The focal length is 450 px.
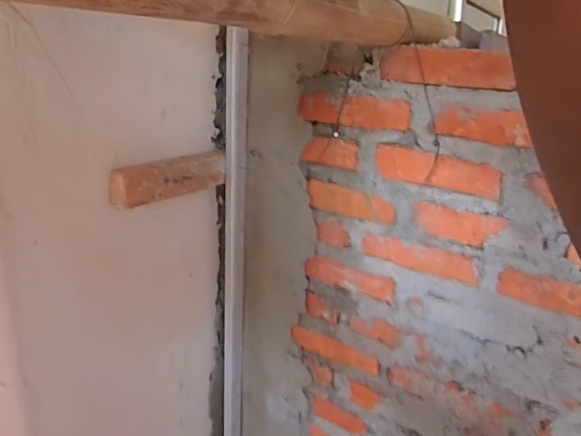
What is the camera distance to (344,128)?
0.78m

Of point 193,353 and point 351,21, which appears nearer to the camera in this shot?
point 351,21

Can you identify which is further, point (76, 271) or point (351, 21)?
point (76, 271)

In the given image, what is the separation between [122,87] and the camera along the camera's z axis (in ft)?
2.26

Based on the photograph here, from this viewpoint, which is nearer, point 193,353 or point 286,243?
point 286,243

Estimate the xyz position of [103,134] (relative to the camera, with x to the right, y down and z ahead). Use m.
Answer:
(-0.283, -0.127, 0.683)

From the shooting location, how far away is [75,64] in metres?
0.61

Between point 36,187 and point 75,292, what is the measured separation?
18.0 centimetres

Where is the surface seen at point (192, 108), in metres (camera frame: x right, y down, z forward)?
(-0.176, -0.196, 0.812)

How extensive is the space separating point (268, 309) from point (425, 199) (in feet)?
1.34

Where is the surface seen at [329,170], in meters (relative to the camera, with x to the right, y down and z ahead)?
(0.069, -0.083, 0.791)

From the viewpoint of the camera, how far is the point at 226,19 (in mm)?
373

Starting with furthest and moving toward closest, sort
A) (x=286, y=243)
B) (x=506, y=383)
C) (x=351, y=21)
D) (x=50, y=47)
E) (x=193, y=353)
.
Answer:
1. (x=193, y=353)
2. (x=286, y=243)
3. (x=506, y=383)
4. (x=50, y=47)
5. (x=351, y=21)

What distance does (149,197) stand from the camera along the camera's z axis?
0.74m

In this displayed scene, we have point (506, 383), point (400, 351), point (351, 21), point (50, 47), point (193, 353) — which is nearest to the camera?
point (351, 21)

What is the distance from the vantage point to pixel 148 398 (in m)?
0.86

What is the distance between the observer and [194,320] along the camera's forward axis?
0.94 m

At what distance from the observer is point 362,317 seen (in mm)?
817

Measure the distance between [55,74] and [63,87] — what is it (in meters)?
0.02

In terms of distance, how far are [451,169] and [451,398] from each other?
14.84 inches

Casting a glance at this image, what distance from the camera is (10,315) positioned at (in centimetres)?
62.4

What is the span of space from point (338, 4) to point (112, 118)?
0.39 m

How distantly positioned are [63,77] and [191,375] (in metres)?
0.64
